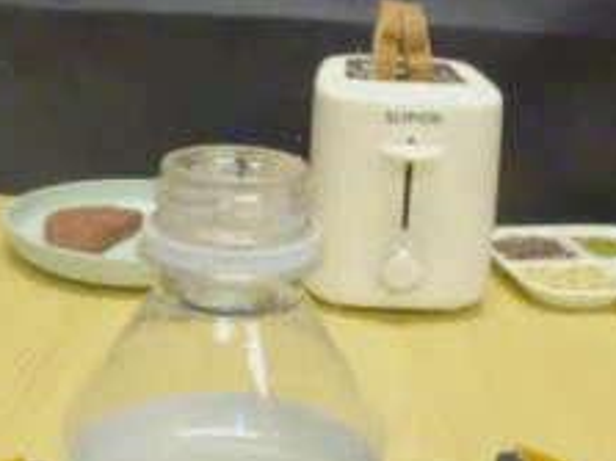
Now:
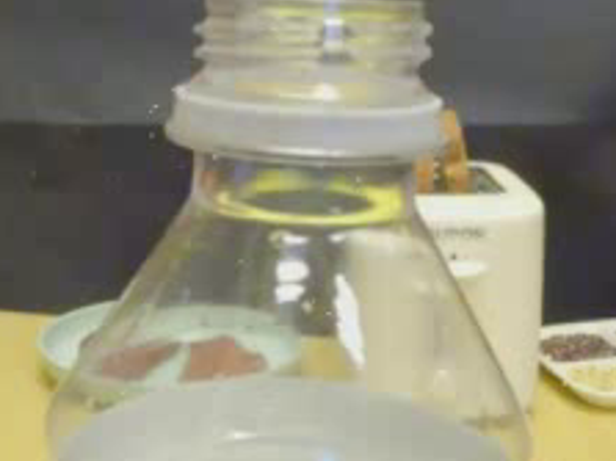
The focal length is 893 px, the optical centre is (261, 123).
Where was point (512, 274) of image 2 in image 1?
[468, 163]
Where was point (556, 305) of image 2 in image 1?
[511, 203]
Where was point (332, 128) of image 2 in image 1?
moved
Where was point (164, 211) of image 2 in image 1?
[131, 99]
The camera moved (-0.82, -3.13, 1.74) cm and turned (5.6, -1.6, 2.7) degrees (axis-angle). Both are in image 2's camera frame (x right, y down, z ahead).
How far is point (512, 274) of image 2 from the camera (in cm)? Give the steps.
Match in image 1: (468, 163)
Lens distortion: too large to triangulate
Depth ≈ 52.0 cm
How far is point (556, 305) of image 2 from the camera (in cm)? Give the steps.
Match in image 1: (511, 203)
Lens distortion: too large to triangulate
Depth ≈ 79.9 cm
